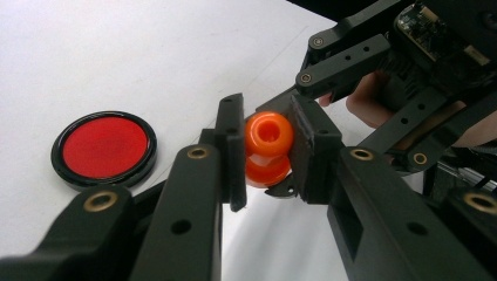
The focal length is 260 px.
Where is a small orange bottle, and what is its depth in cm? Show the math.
Position in the image: (267, 127)
Endpoints: (269, 111), (269, 185)
Size in the image = 185 − 111 = 74 px
Real size ≈ 3.1 cm
Distance = focal length × real size / size in the image = 260 × 3.1 / 74 = 10.9 cm
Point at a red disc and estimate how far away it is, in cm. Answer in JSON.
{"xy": [104, 149], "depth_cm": 18.4}
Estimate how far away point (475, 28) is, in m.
0.11
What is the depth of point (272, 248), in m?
0.18
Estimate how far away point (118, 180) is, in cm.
17.0
